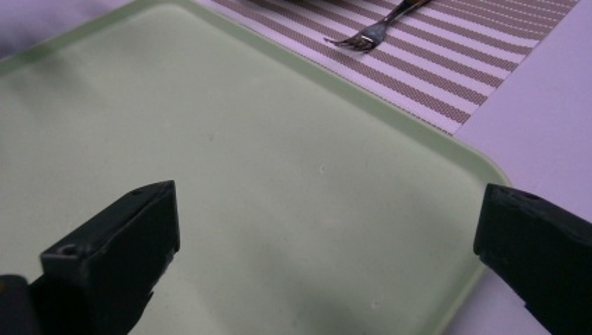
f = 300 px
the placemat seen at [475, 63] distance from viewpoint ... 22.9cm
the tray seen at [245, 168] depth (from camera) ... 18.9cm
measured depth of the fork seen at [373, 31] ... 25.8cm
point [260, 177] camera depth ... 18.3cm
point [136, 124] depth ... 22.2cm
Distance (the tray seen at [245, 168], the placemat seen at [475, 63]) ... 19.0cm
